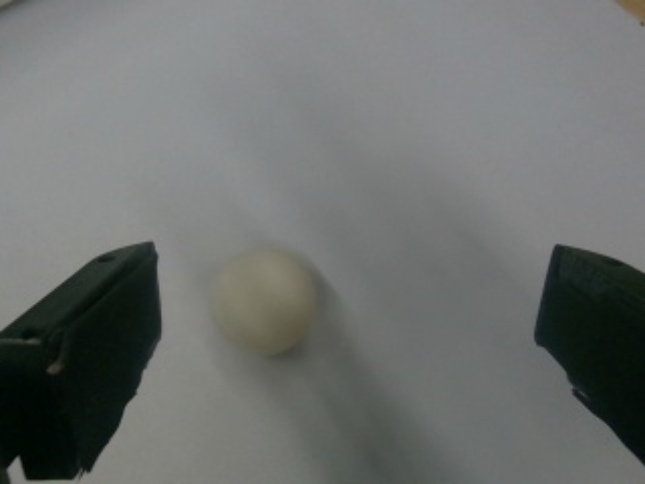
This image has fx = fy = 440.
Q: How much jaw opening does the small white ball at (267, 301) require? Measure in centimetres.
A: 3.9 cm
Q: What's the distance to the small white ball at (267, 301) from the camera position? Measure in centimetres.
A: 15.1 cm
